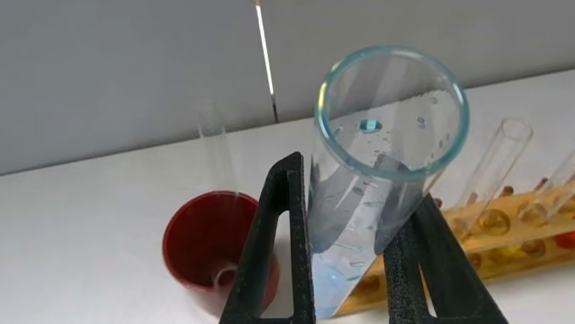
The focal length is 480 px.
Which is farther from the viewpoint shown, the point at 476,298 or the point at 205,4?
the point at 205,4

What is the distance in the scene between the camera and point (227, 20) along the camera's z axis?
1.395 feet

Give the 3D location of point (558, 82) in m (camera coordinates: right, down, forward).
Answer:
(0.304, -0.089, 0.533)

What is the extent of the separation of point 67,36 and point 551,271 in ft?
1.512

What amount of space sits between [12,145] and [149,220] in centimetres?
16.6

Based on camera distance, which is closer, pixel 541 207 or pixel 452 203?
pixel 541 207

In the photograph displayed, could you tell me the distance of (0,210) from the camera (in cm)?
50.8

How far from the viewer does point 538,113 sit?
0.510m

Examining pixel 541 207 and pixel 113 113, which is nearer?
pixel 541 207

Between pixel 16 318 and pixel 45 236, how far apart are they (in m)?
0.083

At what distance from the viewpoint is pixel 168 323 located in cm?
41.5

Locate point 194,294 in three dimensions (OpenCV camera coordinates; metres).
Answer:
(-0.069, 0.098, 0.354)

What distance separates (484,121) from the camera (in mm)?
512

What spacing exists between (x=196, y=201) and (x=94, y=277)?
153 mm

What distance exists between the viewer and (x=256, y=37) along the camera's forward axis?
1.458ft

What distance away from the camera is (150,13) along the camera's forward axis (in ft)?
1.340

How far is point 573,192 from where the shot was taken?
34.4cm

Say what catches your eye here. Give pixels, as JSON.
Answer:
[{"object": "tube", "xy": [351, 219]}]
